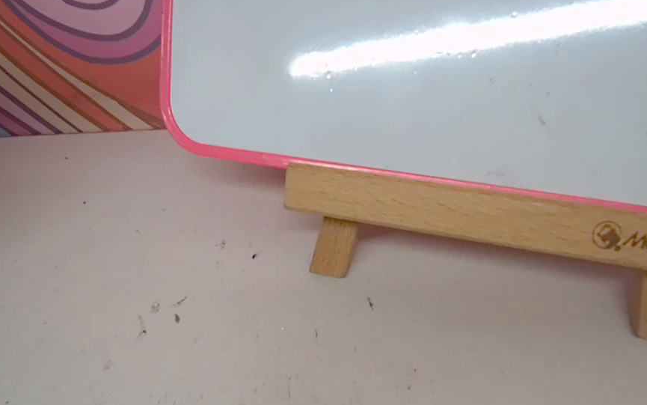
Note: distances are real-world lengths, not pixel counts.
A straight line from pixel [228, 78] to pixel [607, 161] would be 17.6 cm long.
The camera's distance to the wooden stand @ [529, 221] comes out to 21.1 cm.
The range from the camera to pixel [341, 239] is 25.5 cm.
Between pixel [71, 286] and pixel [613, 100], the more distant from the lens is pixel [71, 286].
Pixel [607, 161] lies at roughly 21.1 cm from the camera.
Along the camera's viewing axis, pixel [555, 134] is 21.7 cm out.
